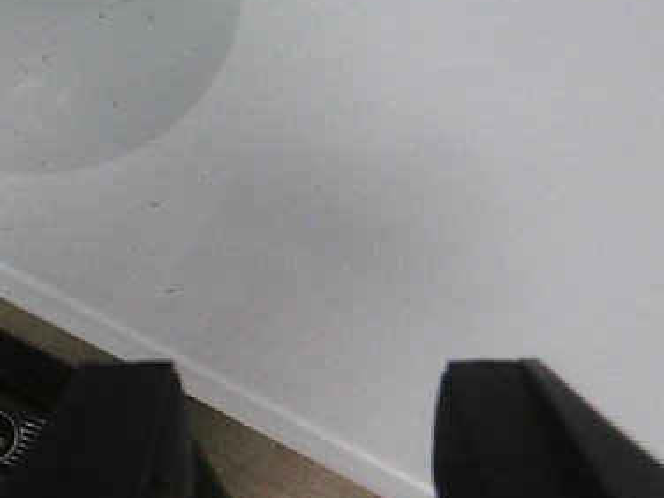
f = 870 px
Relative to the camera, point <550, 435> sits at a depth of 9 centimetres.
Taking depth into account, point <302, 0> and point <6, 269> are 13 centimetres apart.
The depth at point <567, 71> is 30 centimetres.
From the viewpoint, point <272, 479> is farther than point <6, 269> by approximately 74 centimetres.
The direct distance between point <286, 196> and point <212, 37> works out to 6 centimetres.
